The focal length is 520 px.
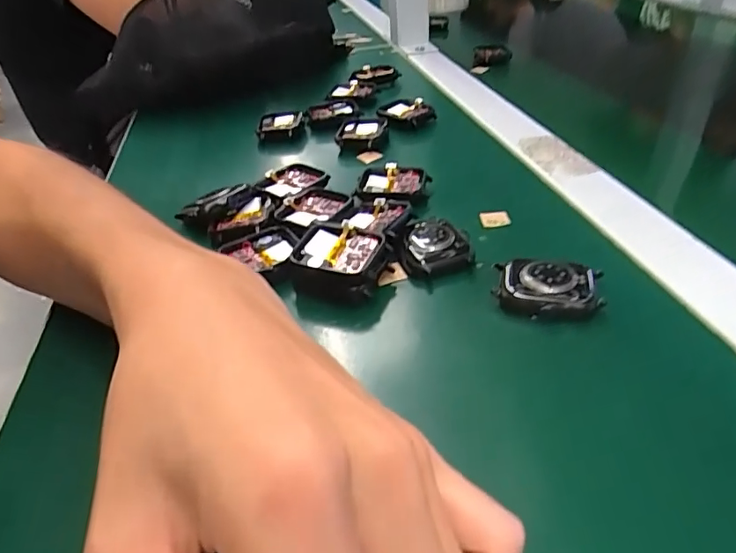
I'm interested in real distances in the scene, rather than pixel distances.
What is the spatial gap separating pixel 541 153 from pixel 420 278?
0.551 feet

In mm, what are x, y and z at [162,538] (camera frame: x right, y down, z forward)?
(-47, 60, 119)

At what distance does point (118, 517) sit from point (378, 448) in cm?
6.3

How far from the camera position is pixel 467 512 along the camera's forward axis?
14.3cm

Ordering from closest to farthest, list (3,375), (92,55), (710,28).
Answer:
(710,28) < (92,55) < (3,375)

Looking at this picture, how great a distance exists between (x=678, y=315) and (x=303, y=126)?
0.324m

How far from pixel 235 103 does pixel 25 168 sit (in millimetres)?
274

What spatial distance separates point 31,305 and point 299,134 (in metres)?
1.573

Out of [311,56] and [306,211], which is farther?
[311,56]

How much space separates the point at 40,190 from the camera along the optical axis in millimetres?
245

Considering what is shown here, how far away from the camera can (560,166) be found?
356mm

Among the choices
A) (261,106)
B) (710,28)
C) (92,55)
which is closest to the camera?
(261,106)

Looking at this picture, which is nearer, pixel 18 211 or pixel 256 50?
pixel 18 211

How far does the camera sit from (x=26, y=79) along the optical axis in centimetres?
91.6

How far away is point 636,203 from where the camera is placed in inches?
12.12

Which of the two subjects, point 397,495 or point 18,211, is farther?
point 18,211

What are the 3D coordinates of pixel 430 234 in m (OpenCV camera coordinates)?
(0.034, -0.023, 0.284)

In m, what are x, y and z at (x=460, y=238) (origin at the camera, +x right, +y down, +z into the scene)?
(0.049, -0.020, 0.277)

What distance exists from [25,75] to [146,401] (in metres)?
1.024

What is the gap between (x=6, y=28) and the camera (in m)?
0.879

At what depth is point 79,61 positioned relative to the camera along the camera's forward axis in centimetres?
84.7

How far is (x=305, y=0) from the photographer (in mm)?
610

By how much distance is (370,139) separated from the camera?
396 mm
